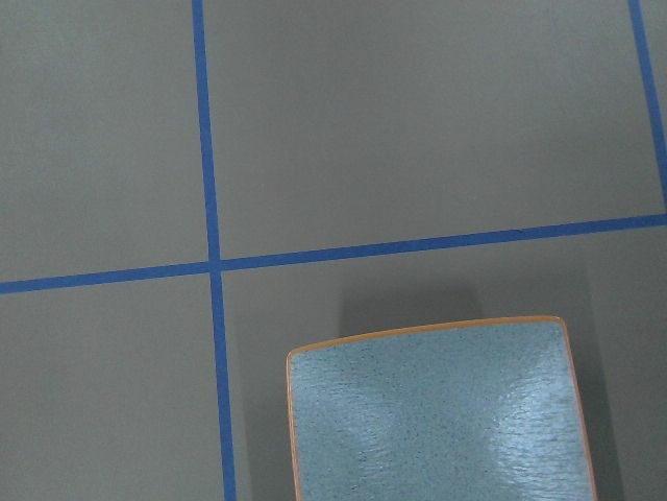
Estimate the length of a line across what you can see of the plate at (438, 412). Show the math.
Actual size ≈ 21.1 cm
Opposite edges: (288, 419), (582, 407)
Size in pixels = √((582 - 288)² + (419 - 407)²) = 294 px
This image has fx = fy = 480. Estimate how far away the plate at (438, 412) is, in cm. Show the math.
Depth = focal length · actual size / size in pixels = 480 · 21.1 / 294 = 34.4 cm
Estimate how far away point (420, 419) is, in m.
0.35
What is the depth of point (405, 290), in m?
0.42
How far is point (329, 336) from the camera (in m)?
0.42
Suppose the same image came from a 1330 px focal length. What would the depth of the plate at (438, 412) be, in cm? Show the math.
Depth = focal length · actual size / size in pixels = 1330 · 21.1 / 294 = 95.5 cm
